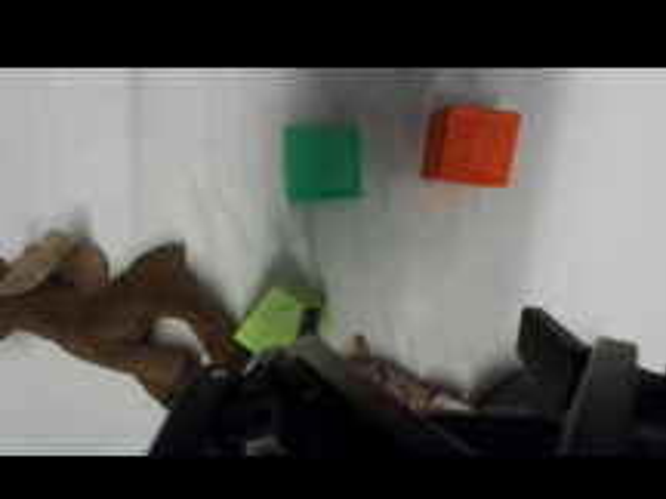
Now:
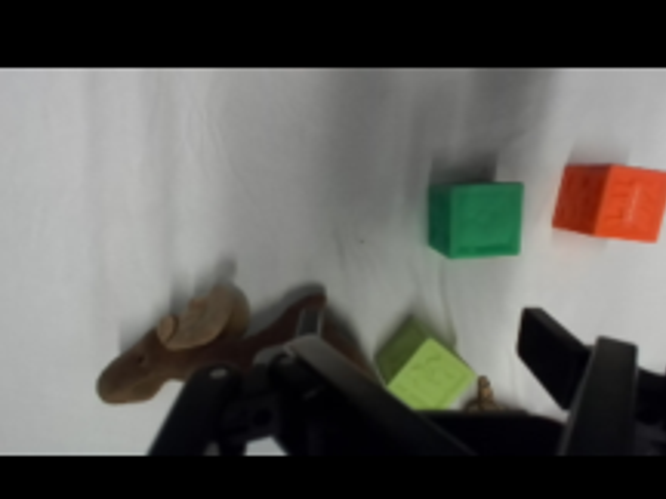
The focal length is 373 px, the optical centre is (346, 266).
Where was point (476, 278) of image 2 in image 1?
[344, 232]
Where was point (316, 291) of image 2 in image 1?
[174, 243]
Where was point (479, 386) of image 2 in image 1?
[356, 344]
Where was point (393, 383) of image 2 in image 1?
[239, 333]
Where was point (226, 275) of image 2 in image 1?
[81, 227]
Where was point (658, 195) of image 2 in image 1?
[503, 137]
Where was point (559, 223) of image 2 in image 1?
[424, 174]
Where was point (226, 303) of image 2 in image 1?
[58, 248]
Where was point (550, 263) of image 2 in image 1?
[421, 217]
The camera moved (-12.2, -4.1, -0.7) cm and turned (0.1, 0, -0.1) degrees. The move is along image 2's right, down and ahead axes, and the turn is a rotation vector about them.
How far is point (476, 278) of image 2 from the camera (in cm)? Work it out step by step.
Match in image 1: (344, 232)
Lens distortion: small
Without the rotation = (344, 232) rotated by (-0.1, 0, 0.1) degrees = (344, 233)
Shift in x = 344 - 476 = -132 px
Pixels from centre = 344 - 346 = -2 px
Depth = (focal length · move right - pixels from centre · move ahead) / shift = (373 · (-12.2) - (-2) · (-0.7)) / (-132) = (-4550.6 - 1.4) / (-132) = -4552 / (-132) = 34.5 cm
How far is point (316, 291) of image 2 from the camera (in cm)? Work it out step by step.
Match in image 1: (174, 243)
Lens distortion: small
Without the rotation = (174, 243) rotated by (-0.1, 0, 0.1) degrees = (174, 243)
Shift in x = 174 - 316 = -142 px
Pixels from centre = 174 - 346 = -172 px
Depth = (focal length · move right - pixels from centre · move ahead) / shift = (373 · (-12.2) - (-172) · (-0.7)) / (-142) = (-4550.6 - 120.4) / (-142) = -4671 / (-142) = 32.9 cm
